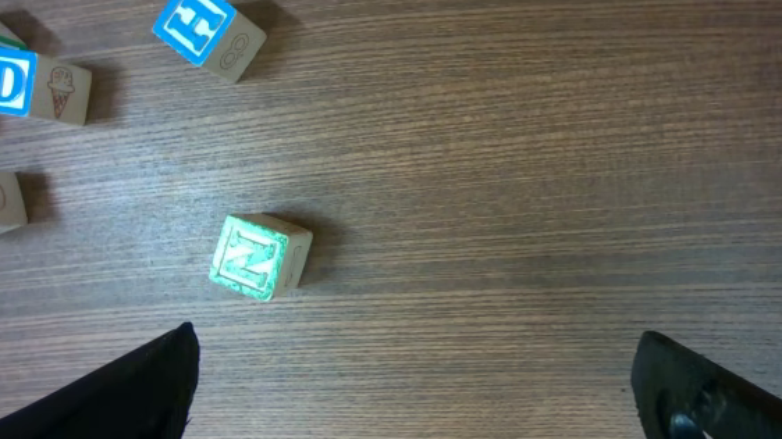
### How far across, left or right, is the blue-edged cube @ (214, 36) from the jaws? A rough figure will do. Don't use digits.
Left: nine centimetres

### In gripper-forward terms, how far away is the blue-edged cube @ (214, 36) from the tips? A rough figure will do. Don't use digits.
Thirteen centimetres

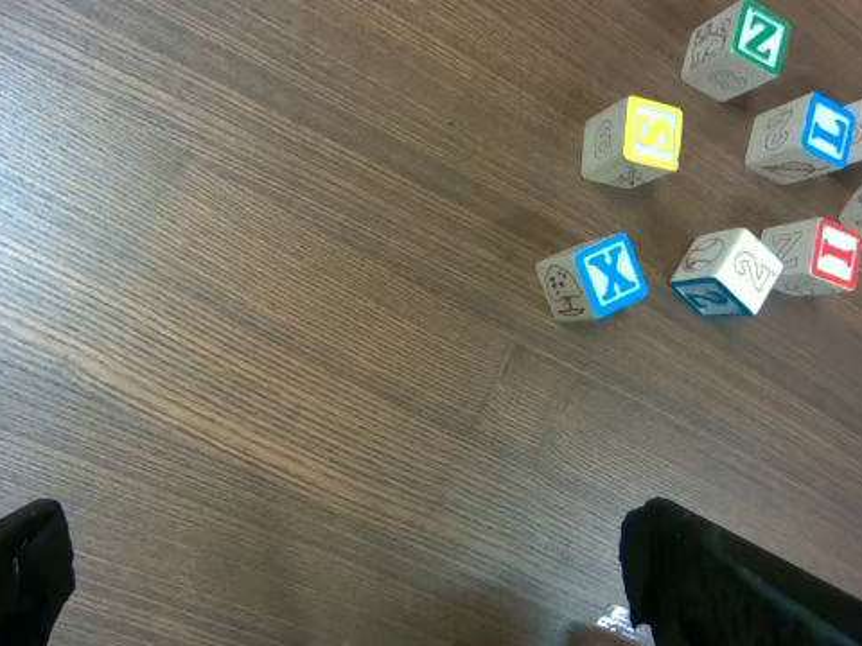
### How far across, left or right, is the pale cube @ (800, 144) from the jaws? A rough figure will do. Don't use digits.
Right: twenty-two centimetres

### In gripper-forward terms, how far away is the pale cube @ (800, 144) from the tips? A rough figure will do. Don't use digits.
Twenty-two centimetres

